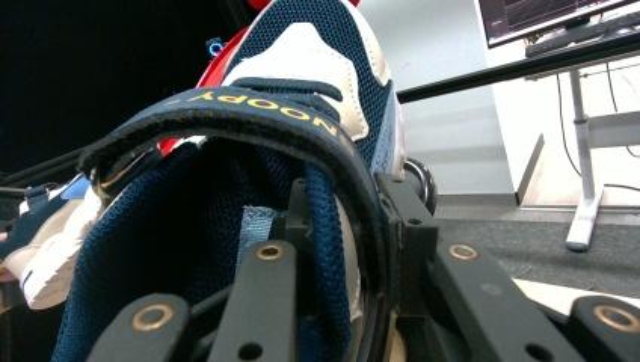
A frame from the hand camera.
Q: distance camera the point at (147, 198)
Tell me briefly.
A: It's roughly 80 mm from the lens.
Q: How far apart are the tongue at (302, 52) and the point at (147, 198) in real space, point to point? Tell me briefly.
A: Around 80 mm, point to point.
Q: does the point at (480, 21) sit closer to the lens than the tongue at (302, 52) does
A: No.
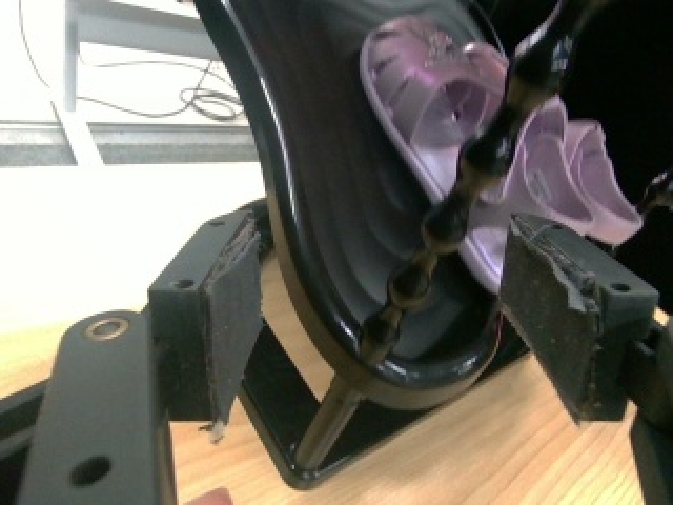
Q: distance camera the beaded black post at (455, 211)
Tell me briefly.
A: It's roughly 147 mm from the lens.
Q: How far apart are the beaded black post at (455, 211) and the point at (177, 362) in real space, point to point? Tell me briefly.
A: Around 101 mm, point to point.
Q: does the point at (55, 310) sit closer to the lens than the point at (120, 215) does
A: Yes.
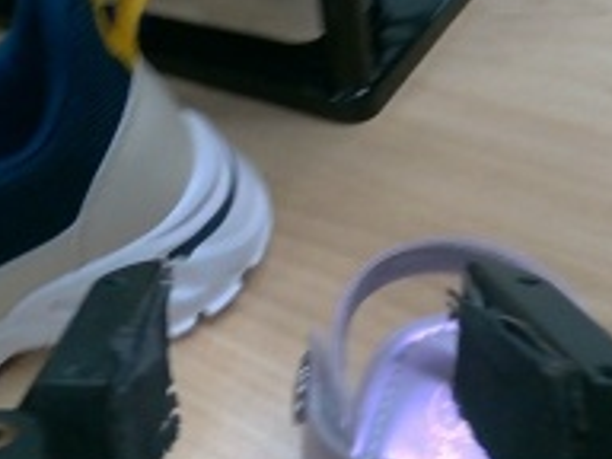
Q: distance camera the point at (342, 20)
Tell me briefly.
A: It's roughly 252 mm from the lens.
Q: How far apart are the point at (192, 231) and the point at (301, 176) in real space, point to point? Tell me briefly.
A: Around 67 mm, point to point.
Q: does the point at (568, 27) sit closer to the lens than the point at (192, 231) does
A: No.
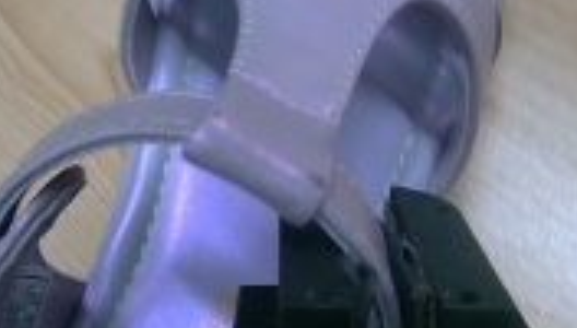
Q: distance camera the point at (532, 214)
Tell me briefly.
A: It's roughly 143 mm from the lens.
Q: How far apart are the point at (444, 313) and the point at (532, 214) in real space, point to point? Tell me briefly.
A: Around 76 mm, point to point.
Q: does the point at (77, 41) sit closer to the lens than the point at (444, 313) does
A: No.
